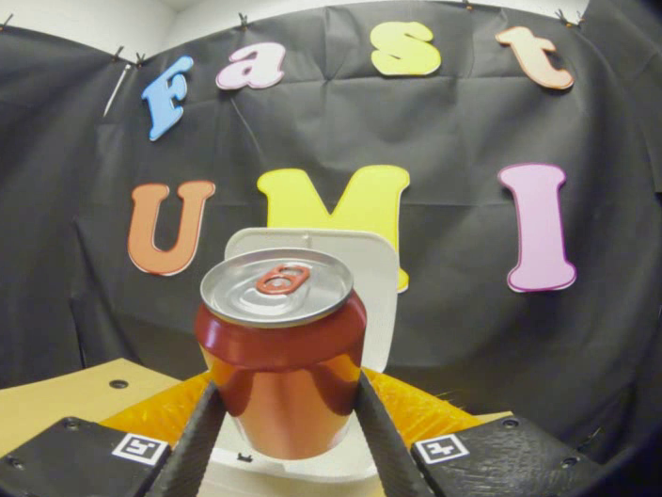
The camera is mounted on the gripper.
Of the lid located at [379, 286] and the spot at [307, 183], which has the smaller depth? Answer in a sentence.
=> It's the lid located at [379, 286].
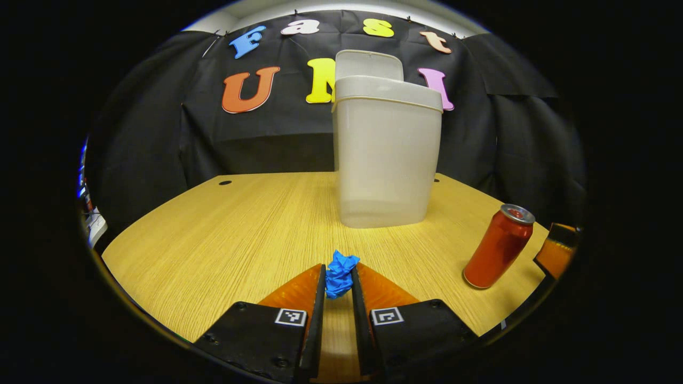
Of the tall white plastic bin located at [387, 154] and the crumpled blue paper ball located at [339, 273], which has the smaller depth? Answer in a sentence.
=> It's the crumpled blue paper ball.
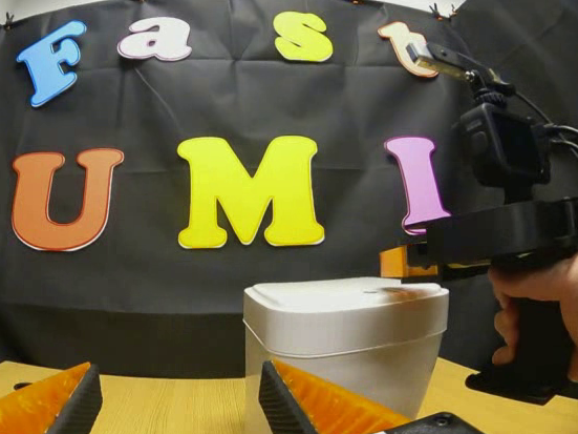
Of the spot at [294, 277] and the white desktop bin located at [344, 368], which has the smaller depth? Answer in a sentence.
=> It's the white desktop bin located at [344, 368].
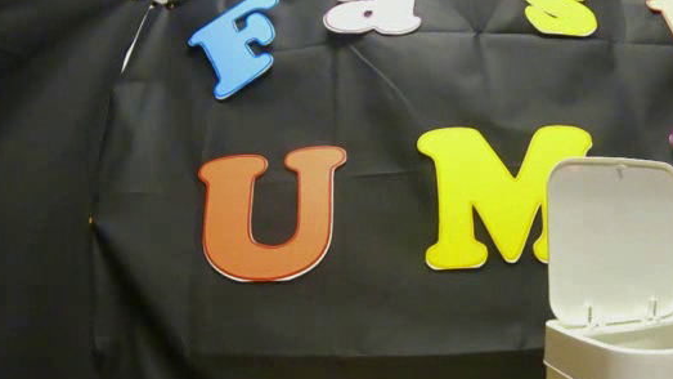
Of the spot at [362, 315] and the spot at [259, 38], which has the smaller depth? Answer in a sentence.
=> It's the spot at [362, 315].
